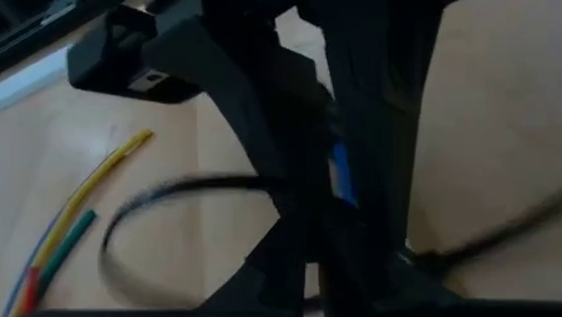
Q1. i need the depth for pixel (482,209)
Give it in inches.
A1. Depth: 5 inches.

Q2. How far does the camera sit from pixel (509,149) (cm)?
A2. Somewhere near 14 centimetres.

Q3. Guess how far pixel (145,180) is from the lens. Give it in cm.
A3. It's 22 centimetres away.

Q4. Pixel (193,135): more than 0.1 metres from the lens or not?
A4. Yes

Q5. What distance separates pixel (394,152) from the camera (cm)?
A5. Approximately 9 centimetres.

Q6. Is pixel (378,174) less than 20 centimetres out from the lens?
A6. Yes

